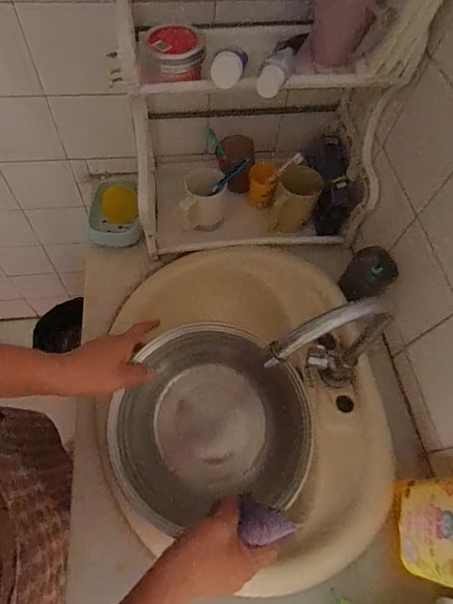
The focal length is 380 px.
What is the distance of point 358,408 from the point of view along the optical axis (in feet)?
1.989

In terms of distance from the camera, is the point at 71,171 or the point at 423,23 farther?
the point at 71,171

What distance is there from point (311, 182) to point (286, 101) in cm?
16.4

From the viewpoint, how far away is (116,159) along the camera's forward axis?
0.772m

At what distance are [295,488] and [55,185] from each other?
757mm

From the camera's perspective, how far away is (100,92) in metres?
0.633

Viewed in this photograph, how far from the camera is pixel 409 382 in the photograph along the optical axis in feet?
2.045

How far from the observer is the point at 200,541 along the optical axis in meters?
0.387

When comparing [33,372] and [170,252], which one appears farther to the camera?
[170,252]

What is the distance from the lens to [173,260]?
716 millimetres

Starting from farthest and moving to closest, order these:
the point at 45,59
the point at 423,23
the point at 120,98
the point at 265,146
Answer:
the point at 265,146, the point at 120,98, the point at 45,59, the point at 423,23

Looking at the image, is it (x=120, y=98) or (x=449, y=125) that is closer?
(x=449, y=125)

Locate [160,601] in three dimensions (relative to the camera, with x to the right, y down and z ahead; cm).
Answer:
(-6.1, 26.4, 35.4)

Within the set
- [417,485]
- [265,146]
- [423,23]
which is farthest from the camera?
[265,146]

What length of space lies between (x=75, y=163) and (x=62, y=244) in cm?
29.8

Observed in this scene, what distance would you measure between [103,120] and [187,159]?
18.7 centimetres

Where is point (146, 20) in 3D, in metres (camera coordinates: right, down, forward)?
(-0.121, -0.426, 0.540)

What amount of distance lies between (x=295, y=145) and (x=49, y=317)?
75.5 centimetres

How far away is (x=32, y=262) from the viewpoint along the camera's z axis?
1.059 m

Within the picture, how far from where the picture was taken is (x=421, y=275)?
24.62 inches

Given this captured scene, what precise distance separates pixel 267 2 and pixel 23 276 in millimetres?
951

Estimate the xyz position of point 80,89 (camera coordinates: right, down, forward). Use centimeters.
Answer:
(-25.6, -37.3, 62.6)

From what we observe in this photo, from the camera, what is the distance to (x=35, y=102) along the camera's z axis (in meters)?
0.634
